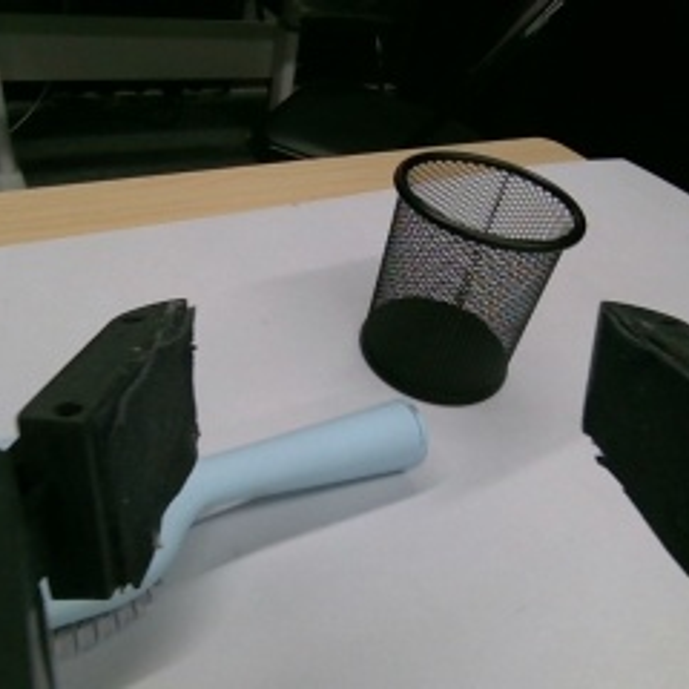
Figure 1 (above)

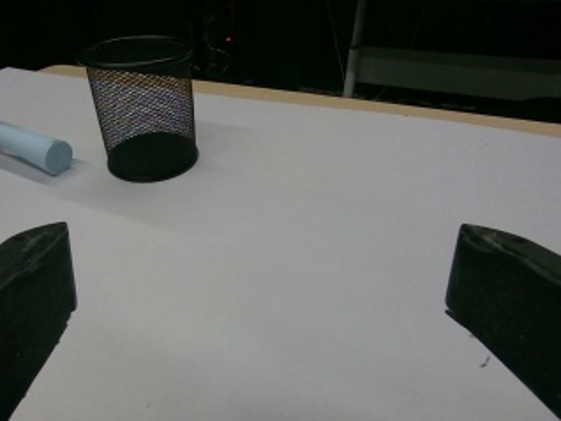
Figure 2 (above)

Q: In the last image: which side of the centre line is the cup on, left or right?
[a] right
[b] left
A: b
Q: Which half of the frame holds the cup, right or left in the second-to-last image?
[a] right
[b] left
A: a
